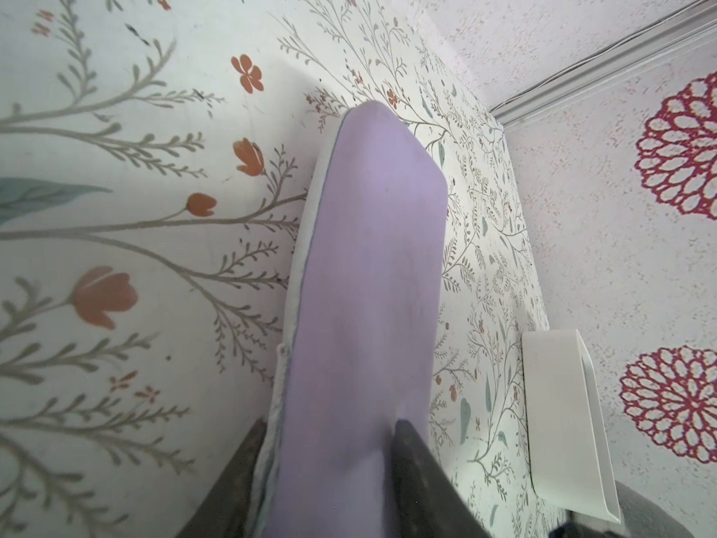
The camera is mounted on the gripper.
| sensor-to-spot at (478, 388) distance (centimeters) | 26.7 |
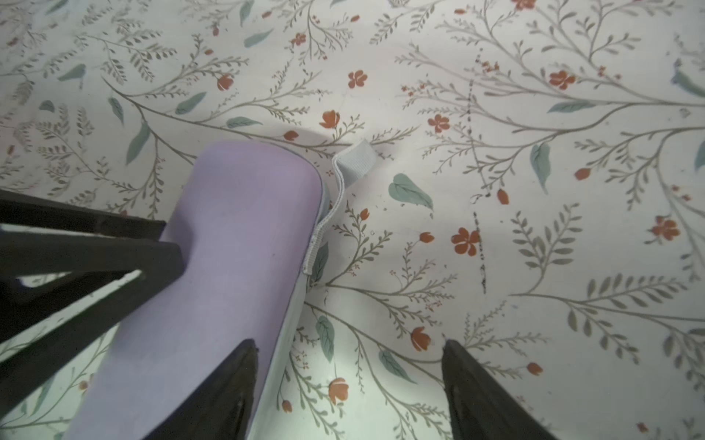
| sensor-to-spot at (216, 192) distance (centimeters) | 13.4 |
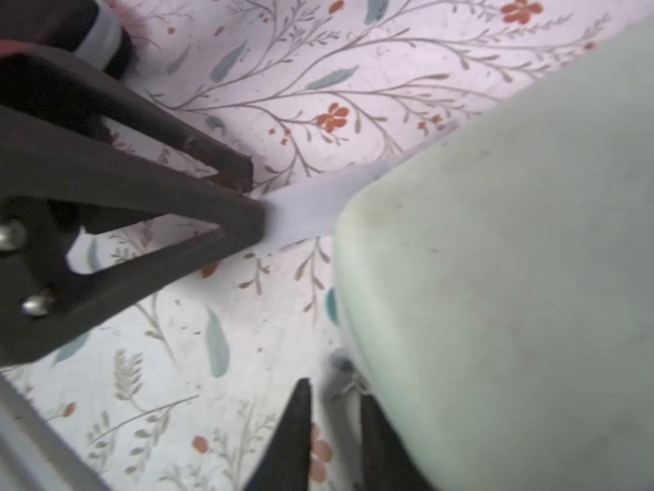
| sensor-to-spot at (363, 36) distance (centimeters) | 13.8 |
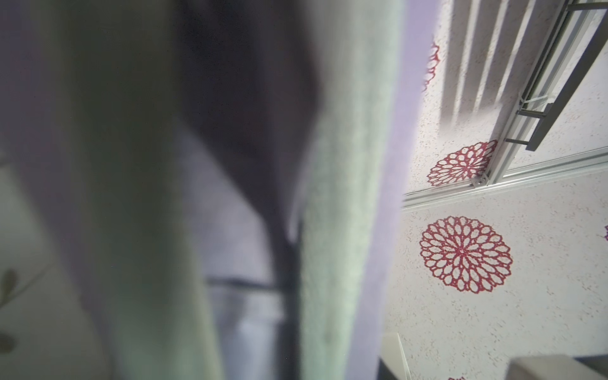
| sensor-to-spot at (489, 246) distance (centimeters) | 59.0 |
